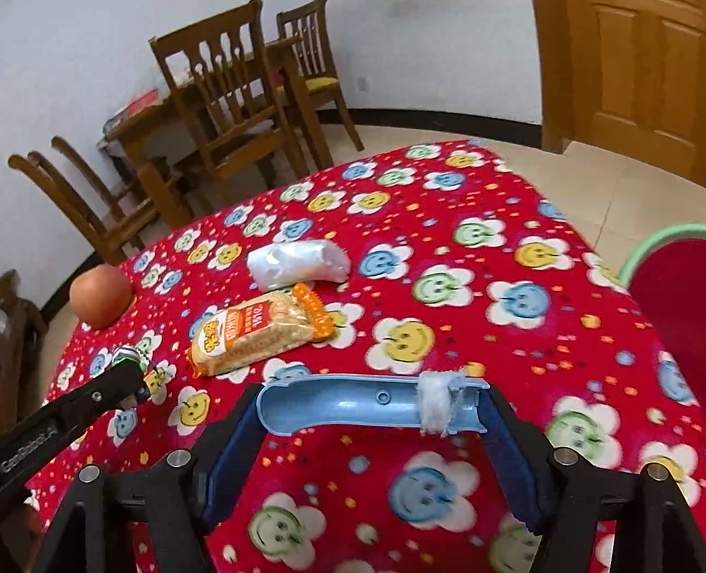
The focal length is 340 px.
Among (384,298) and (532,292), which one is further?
(384,298)

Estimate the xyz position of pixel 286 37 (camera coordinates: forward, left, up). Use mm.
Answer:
(1549, 402, 1426)

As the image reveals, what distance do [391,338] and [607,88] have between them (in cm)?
169.1

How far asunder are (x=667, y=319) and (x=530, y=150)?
1.401m

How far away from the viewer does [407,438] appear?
147mm

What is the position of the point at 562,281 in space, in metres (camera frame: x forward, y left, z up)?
(0.180, -0.127, 0.004)

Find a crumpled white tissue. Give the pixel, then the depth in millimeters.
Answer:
(298, 264), 225 millimeters

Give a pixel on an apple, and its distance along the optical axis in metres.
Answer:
(100, 295), 0.290 metres

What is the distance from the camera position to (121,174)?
1.814 m

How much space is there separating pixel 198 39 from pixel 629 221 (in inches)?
61.54

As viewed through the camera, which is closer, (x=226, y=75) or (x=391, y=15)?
(x=226, y=75)

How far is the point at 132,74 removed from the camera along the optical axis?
154.8 centimetres

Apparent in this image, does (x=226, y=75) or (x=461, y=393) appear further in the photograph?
(x=226, y=75)

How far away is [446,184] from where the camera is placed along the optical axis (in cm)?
29.3

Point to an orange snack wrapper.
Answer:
(262,333)

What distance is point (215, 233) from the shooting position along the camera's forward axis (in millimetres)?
359

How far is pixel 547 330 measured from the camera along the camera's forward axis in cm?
16.2

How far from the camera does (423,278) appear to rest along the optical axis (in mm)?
218

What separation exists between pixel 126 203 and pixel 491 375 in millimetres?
2184

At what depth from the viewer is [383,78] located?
5.718ft
